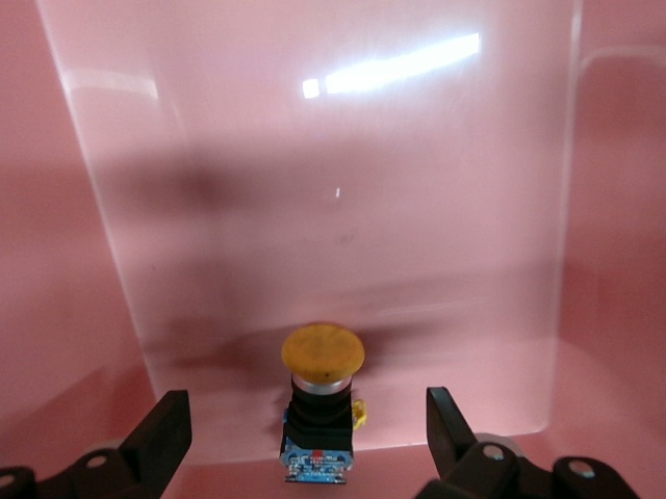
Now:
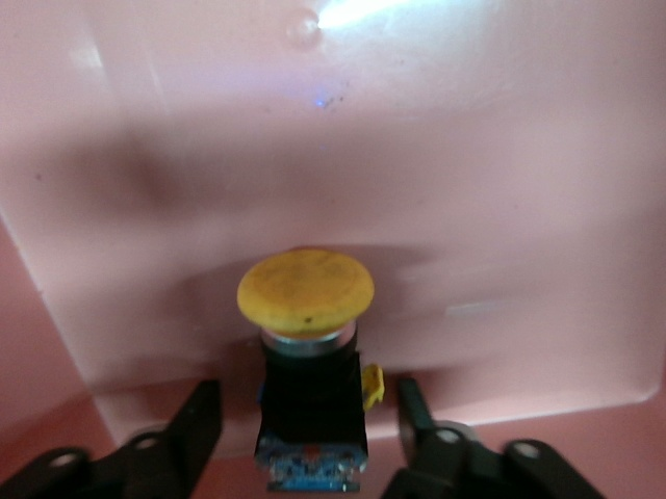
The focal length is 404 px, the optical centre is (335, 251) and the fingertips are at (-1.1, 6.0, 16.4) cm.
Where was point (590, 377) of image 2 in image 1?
[502, 415]
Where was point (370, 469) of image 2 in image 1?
[355, 469]
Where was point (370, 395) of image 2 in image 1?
[357, 420]
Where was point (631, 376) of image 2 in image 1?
[528, 415]
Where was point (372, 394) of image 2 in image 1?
[358, 419]
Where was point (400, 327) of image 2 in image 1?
[378, 376]
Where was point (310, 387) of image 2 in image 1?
[320, 413]
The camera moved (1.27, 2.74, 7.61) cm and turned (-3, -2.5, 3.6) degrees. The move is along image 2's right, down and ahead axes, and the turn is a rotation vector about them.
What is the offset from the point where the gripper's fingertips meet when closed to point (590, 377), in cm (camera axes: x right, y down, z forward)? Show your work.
Match in image 1: (502, 415)
Lens distortion: small
With the camera's turn undone = (502, 415) rotated by (3, 2.5, -3.6) degrees = (529, 383)
Disparity in x = 529 - 590 = -61 px
Pixels from centre = 529 - 335 = 194 px
Depth = (focal length × move right - pixels from centre × move ahead) / disparity = (404 × 1.27 - 194 × 7.61) / (-61) = (513.08 - 1476.34) / (-61) = -963.26 / (-61) = 15.8 cm
Right of the camera ≈ 10.1 cm
Down from the camera ≈ 5.1 cm
From the fingertips = (right, down, depth) - fingertips = (10.1, 5.1, 15.8) - (-1.1, 6.0, 16.4) = (11.2, -0.9, -0.6) cm
Between the fingers? no
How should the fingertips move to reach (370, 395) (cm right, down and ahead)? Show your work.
Match in image 1: (357, 420)
Lens distortion: small, but the parallax is too slight for a reliable depth
Depth ≈ 14.6 cm
Right of the camera = (x - centre x) × depth / focal length = (370 - 335) × 14.6 / 404 = 1.3 cm
Down from the camera = (y - centre y) × depth / focal length = (395 - 251) × 14.6 / 404 = 5.2 cm
From the fingertips = (right, down, depth) - fingertips = (1.3, 5.2, 14.6) - (-1.1, 6.0, 16.4) = (2.4, -0.8, -1.8) cm
Between the fingers? maybe
